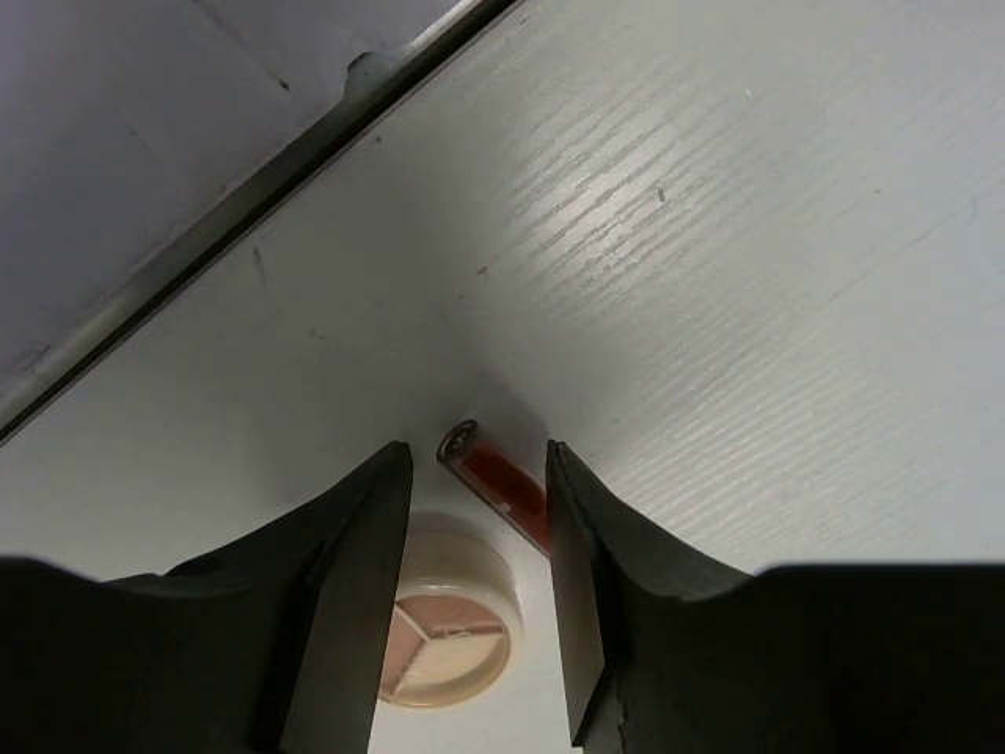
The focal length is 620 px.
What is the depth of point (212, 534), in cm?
15.3
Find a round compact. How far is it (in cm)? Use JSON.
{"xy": [448, 636], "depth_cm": 15.8}
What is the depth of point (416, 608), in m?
0.153
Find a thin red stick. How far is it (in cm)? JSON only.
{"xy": [500, 479], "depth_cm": 14.7}
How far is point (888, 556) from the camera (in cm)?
18.5
